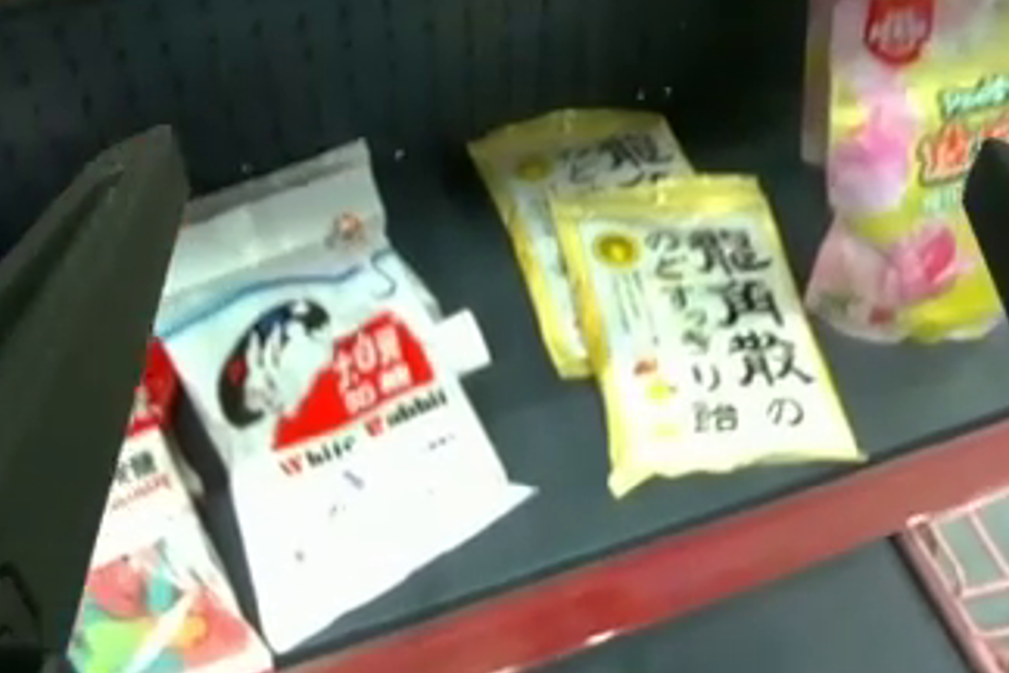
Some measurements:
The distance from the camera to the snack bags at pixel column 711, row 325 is 55 cm.
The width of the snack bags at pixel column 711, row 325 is 13 cm.
